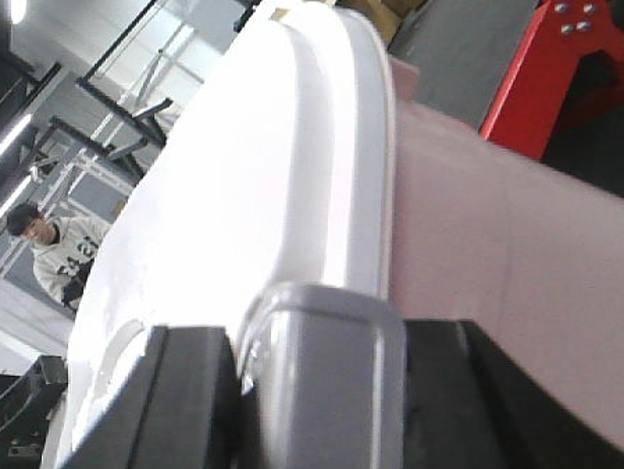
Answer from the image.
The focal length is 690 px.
Q: Tell me how far into the scene pixel (459,416) sits, measured from the camera. (in cm)
A: About 8 centimetres.
Q: Less than 20 centimetres between the lens and pixel (213,390)?
A: Yes.
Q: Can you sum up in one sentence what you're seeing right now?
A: A large, smooth pale object fills much of my tilted close-up view, with a pinkish surface beside it and a person in the background on the left.
Q: Am I right that the point at (318,350) is closer to the camera than pixel (616,436), or not?
A: Yes.
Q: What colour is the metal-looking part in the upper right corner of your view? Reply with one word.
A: Red
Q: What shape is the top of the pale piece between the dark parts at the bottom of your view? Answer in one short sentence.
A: Its top is rounded.
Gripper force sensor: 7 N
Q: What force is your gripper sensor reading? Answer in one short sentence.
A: My gripper force sensor reads 7 N.
Q: Estimate the distance between the camera and pixel (619,299). (in cm)
A: About 15 centimetres.
